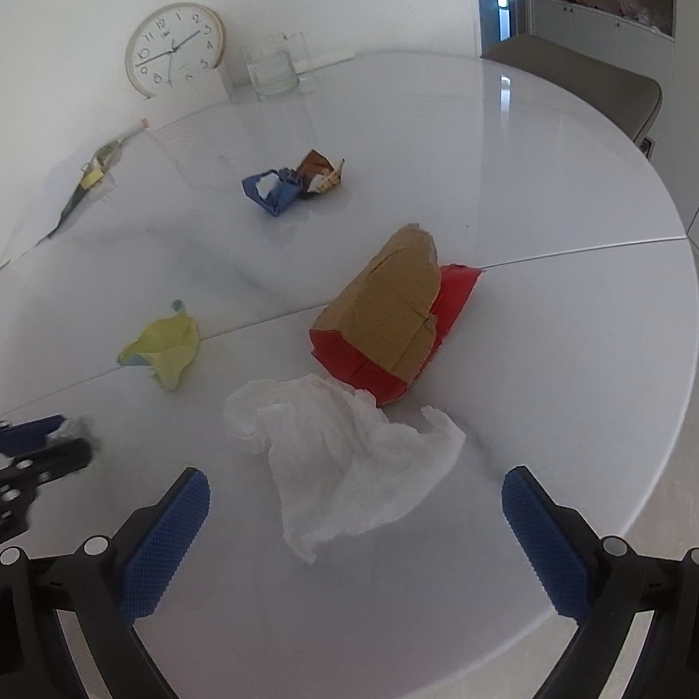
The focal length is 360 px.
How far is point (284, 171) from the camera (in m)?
0.267
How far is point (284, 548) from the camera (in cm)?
15.3
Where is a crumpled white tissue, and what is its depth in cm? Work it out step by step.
Pixel: (350, 453)
Opposite edges: (317, 375), (393, 522)
Apparent span = √((393 - 317)² + (522 - 375)²) = 165 px
True span ≈ 7.5 cm
Depth = focal length · true span / apparent span = 360 · 7.5 / 165 = 16.4 cm
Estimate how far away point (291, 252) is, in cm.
25.0
